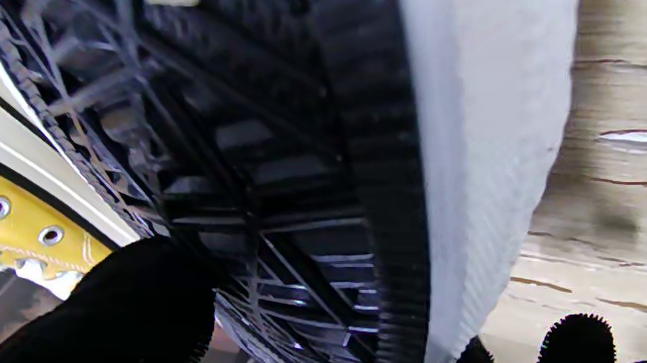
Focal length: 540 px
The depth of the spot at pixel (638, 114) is 9.5 cm.
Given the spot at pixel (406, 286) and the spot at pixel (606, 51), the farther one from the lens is the spot at pixel (606, 51).
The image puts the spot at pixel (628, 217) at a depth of 12.4 cm.
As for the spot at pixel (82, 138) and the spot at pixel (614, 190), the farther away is the spot at pixel (614, 190).
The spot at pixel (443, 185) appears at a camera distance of 5.3 cm.
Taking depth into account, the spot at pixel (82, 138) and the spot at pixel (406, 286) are 5.5 cm apart.
